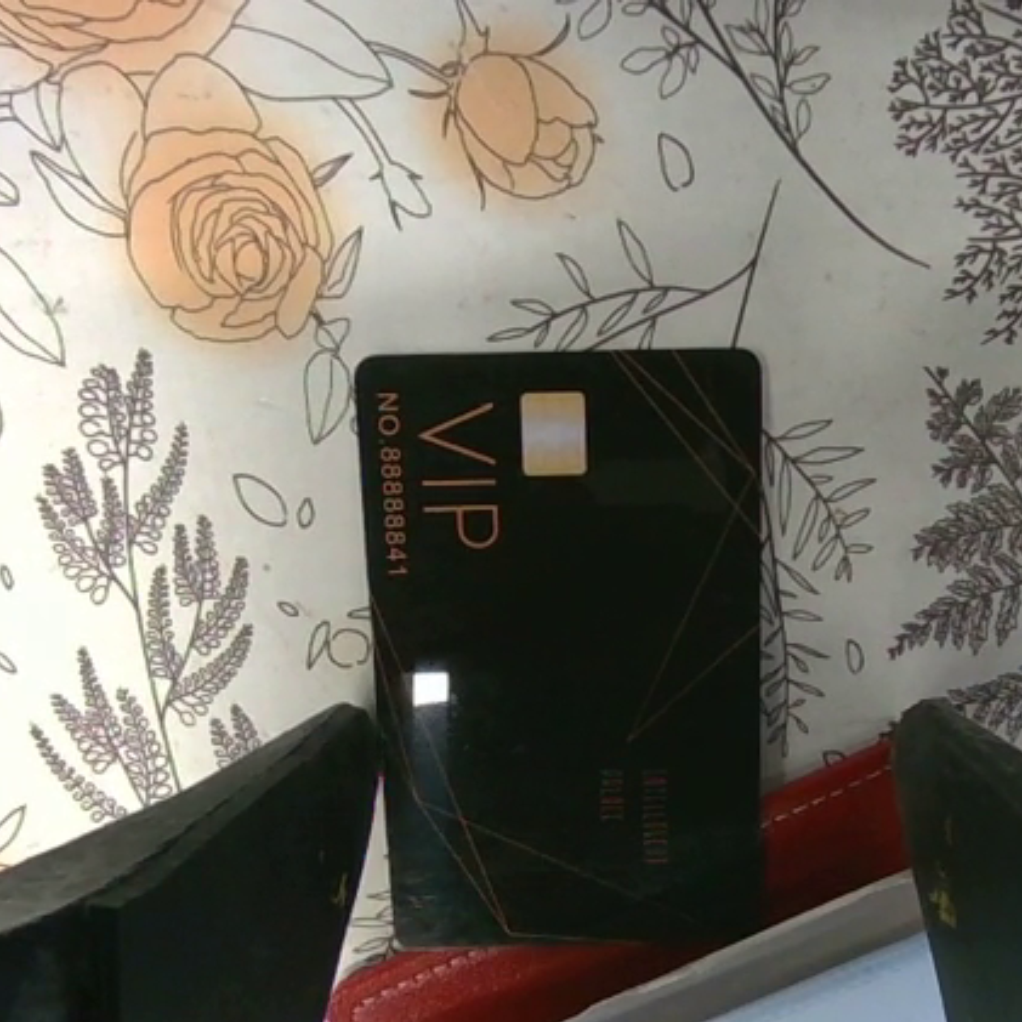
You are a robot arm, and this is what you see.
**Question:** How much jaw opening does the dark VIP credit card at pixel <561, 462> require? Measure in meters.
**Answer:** 0.053

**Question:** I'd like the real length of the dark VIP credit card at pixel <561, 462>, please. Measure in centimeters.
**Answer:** 8.6

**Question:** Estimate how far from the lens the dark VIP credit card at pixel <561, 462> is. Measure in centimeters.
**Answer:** 14.2

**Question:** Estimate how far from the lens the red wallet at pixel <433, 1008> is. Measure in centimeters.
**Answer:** 16.0

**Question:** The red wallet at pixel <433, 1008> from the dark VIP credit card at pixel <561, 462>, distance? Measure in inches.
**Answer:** 3.4

